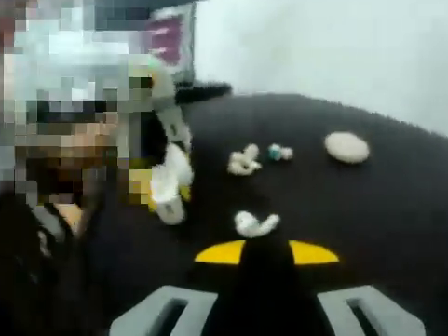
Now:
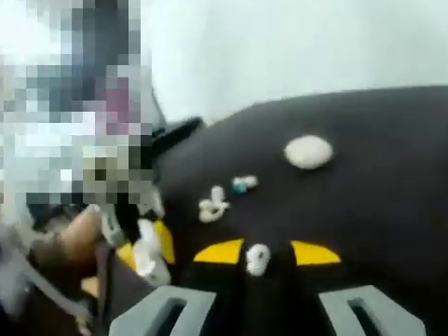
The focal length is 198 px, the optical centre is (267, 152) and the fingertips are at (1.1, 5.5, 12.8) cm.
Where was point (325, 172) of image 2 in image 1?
[357, 170]
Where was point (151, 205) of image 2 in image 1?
[181, 136]
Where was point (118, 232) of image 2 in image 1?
[136, 153]
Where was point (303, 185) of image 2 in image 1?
[333, 175]
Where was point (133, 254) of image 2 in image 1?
[150, 177]
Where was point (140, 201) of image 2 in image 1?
[168, 128]
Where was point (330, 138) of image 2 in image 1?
[369, 142]
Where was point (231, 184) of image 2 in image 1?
[267, 148]
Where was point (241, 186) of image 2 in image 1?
[277, 154]
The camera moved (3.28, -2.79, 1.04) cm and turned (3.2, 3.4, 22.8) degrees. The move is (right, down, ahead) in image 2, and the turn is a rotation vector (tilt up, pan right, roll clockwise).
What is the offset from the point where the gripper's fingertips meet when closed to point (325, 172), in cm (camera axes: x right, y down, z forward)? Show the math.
Same point in image 1: (357, 170)
Lens distortion: small
With the camera's turn undone = (357, 170) rotated by (-3.2, -3.4, -22.8) degrees = (346, 147)
Shift in y = 147 - 172 = -25 px
Pixels from centre = 147 - 152 = -5 px
Depth = (focal length · move down - pixels from centre · move ahead) / shift = (198 · (-2.79) - (-5) · 1.04) / (-25) = (-552.42 - (-5.2)) / (-25) = -547.22 / (-25) = 21.9 cm
Right of the camera ≈ 6.6 cm
Down from the camera ≈ 2.4 cm
From the fingertips = (right, down, depth) - fingertips = (6.6, 2.4, 21.9) - (1.1, 5.5, 12.8) = (5.5, -3.1, 9.1) cm
Would closing now pinch that exact spot? no
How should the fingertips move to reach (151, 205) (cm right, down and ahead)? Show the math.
Same point in image 1: (181, 136)
Lens distortion: too large to triangulate
Estimated depth ≈ 20.0 cm
Right of the camera ≈ -13.8 cm
Down from the camera ≈ 6.3 cm
From the fingertips = (right, down, depth) - fingertips = (-13.8, 6.3, 20.0) - (1.1, 5.5, 12.8) = (-14.9, 0.8, 7.2) cm
Would closing now pinch that exact spot? no
